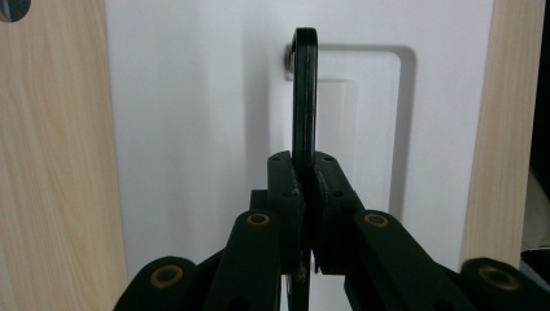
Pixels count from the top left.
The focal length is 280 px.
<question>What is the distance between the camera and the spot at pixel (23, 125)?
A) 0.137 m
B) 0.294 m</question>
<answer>B</answer>
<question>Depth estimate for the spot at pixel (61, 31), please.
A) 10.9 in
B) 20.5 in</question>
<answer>A</answer>
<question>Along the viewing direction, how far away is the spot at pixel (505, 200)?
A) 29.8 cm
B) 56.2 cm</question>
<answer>A</answer>
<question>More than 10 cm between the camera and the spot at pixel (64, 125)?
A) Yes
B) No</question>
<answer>A</answer>
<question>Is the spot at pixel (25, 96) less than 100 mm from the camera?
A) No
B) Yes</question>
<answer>A</answer>
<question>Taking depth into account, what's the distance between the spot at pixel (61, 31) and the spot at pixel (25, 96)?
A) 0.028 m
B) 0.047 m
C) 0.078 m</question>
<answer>C</answer>
